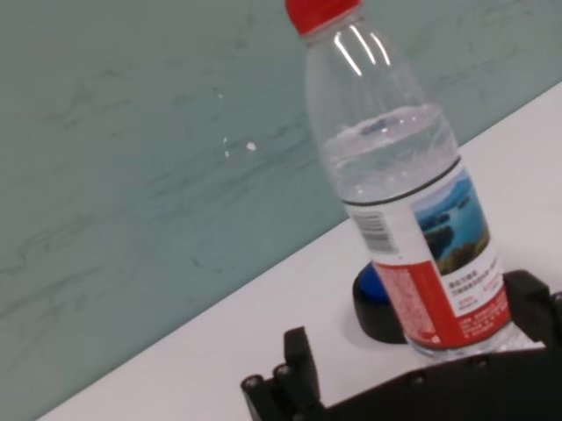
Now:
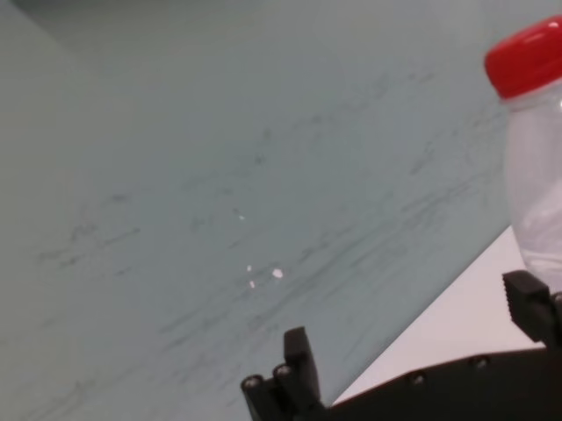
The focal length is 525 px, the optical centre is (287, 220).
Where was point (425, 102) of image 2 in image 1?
out of view
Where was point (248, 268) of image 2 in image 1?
[224, 140]
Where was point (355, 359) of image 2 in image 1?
[318, 222]
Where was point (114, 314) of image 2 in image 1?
[107, 167]
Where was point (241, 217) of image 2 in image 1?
[220, 96]
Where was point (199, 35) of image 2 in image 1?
out of view
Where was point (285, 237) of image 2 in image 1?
[261, 115]
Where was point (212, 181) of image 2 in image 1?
[193, 62]
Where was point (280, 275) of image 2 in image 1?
[253, 148]
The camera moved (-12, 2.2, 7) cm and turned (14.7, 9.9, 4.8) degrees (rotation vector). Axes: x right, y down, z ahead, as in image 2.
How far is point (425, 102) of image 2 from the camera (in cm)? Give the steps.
Match in image 1: out of view, so can't triangulate
Estimated depth ~ 58.7 cm
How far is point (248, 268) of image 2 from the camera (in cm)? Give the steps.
Match in image 1: (224, 140)
Lens distortion: small
Without the rotation = (224, 140) rotated by (-14.7, -9.9, -4.8) degrees = (128, 285)
Disparity in x = 128 - 248 = -120 px
Pixels from centre = 128 - 287 = -159 px
Depth = (focal length * move right - pixels from centre * move ahead) / disparity = (525 * (-12) - (-159) * 7) / (-120) = (-6300 - (-1113)) / (-120) = -5187 / (-120) = 43.2 cm
